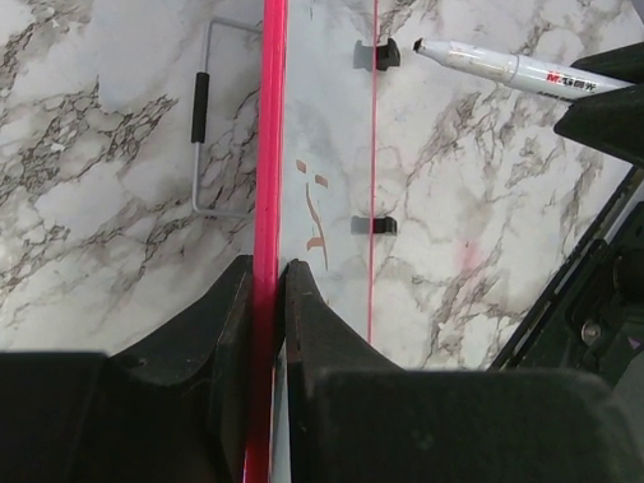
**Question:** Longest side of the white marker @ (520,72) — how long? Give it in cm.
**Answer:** 5.7 cm

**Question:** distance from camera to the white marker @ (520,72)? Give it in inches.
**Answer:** 5.8 in

